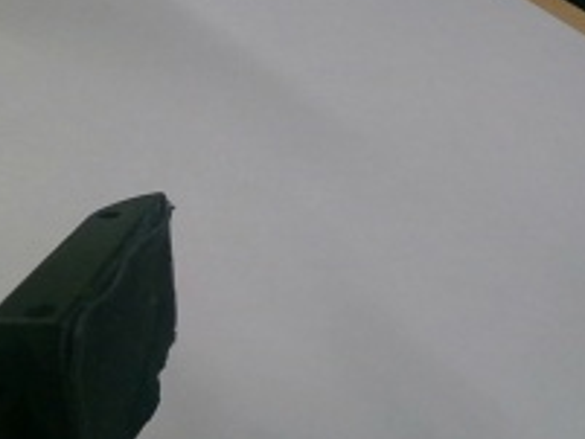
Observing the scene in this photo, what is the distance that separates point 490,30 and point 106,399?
1.136ft

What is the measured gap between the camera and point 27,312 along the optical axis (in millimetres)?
68

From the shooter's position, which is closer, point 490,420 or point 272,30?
point 490,420

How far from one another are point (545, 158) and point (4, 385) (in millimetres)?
261

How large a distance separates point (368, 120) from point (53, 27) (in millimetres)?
136

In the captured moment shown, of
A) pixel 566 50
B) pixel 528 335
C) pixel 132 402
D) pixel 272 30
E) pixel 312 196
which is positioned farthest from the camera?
pixel 566 50

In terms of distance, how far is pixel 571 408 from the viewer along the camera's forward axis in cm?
19.0

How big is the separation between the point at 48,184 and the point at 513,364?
0.517 feet

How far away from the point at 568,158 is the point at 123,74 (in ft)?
0.66

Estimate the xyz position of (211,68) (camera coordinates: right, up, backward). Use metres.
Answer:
(-0.034, 0.065, -0.270)

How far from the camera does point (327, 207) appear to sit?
22.7cm

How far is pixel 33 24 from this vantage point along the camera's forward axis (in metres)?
0.26

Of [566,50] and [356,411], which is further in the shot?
[566,50]

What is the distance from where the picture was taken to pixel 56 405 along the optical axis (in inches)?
2.66

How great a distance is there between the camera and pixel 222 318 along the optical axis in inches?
7.29

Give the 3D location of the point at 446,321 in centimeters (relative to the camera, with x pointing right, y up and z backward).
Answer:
(5.0, -3.3, -20.3)

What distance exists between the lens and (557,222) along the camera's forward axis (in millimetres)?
251

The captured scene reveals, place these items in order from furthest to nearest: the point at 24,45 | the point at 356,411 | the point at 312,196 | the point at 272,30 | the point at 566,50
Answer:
the point at 566,50 → the point at 272,30 → the point at 24,45 → the point at 312,196 → the point at 356,411

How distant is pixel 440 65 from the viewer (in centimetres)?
31.9

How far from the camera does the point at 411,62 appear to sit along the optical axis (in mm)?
315

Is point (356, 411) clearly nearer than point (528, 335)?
Yes

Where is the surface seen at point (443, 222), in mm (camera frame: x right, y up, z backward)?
(57, -1, -236)
